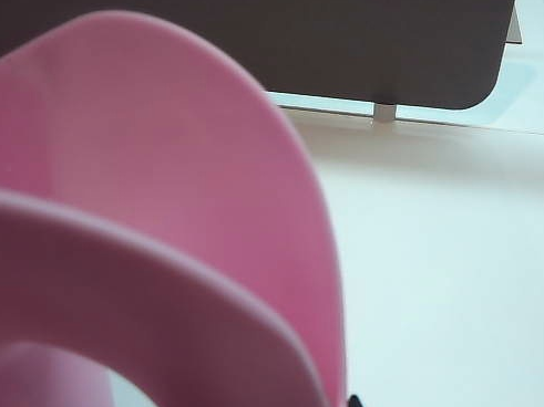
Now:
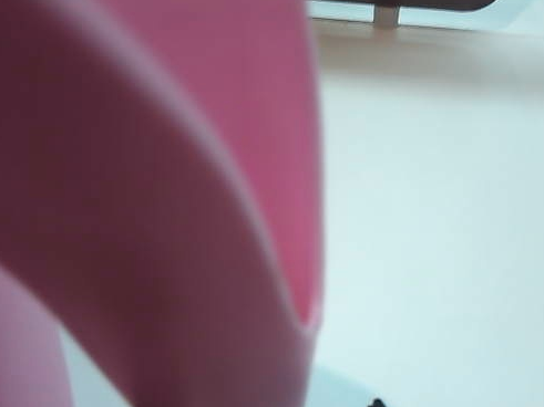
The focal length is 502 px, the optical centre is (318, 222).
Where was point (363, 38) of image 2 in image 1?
[363, 130]
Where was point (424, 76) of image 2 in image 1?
[420, 169]
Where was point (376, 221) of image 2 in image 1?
[375, 310]
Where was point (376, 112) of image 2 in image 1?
[375, 202]
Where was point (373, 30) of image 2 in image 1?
[373, 123]
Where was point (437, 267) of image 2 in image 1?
[431, 355]
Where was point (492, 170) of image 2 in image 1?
[481, 262]
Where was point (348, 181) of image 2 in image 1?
[350, 270]
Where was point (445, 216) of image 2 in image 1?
[439, 305]
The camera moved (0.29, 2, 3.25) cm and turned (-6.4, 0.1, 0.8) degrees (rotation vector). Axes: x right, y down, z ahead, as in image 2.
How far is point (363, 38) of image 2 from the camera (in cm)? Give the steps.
In image 1: (363, 130)
Lens distortion: small
Corrected for the turn = (363, 130) rotated by (6.4, -0.1, -0.8) degrees = (362, 70)
Parallax in y = 70 - 38 = 32 px
Pixels from centre = 70 - 222 = -152 px
Depth = (focal length * move down - pixels from centre * move ahead) / parallax = (502 * 2 - (-152) * 3.25) / 32 = (1004 - (-494)) / 32 = 1498 / 32 = 46.8 cm
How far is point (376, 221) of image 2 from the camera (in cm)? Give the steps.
In image 1: (375, 310)
Lens distortion: small
Corrected for the turn = (375, 310) rotated by (6.4, -0.1, -0.8) degrees = (374, 252)
Parallax in y = 252 - 221 = 31 px
Pixels from centre = 252 - 222 = 30 px
Depth = (focal length * move down - pixels from centre * move ahead) / parallax = (502 * 2 - 30 * 3.25) / 31 = (1004 - 97.5) / 31 = 906.5 / 31 = 29.2 cm
